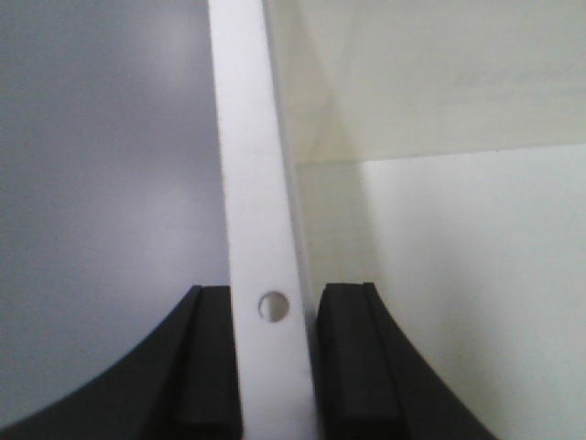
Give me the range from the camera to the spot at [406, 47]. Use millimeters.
235

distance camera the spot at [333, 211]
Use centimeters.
33

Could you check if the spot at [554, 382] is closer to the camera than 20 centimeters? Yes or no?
no

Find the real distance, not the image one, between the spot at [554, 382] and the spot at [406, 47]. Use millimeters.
234

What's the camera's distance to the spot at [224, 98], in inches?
4

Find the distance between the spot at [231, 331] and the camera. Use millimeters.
96

